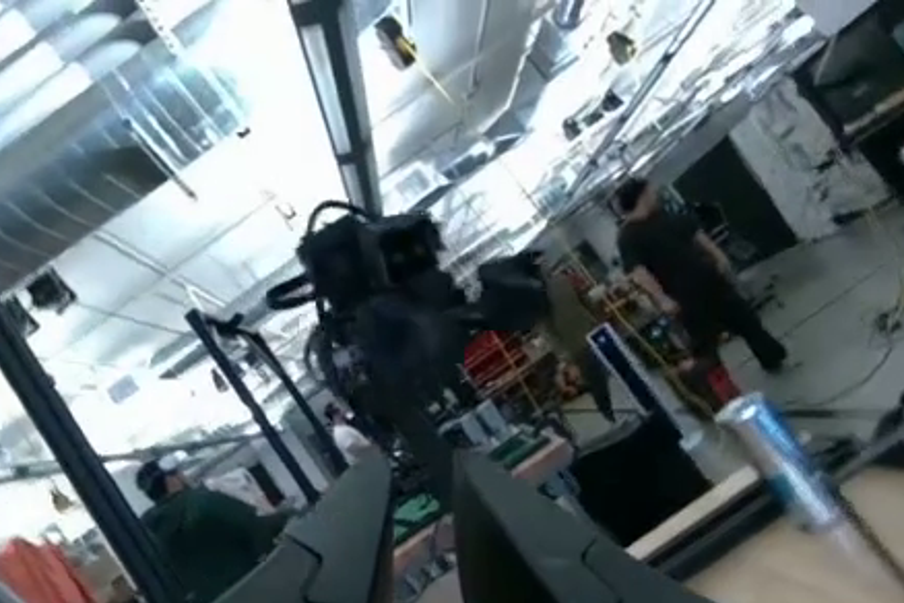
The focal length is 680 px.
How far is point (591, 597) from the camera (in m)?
0.065
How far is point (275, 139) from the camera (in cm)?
349.9
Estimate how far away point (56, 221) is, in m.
2.505
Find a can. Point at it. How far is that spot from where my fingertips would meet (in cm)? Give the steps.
Where the fingertips would meet: at (431, 488), depth ≈ 10.9 cm
Can: at (775, 453), depth ≈ 65.5 cm
Forward = object depth − fingertip depth = 65.5 − 10.9 = 54.6 cm
Right of the fingertips ≈ 38.8 cm
Down from the fingertips ≈ 6.0 cm
Total distance = √(forward² + right² + down²) = √(54.6² + 38.8² + 6.0²) = 67.3 cm
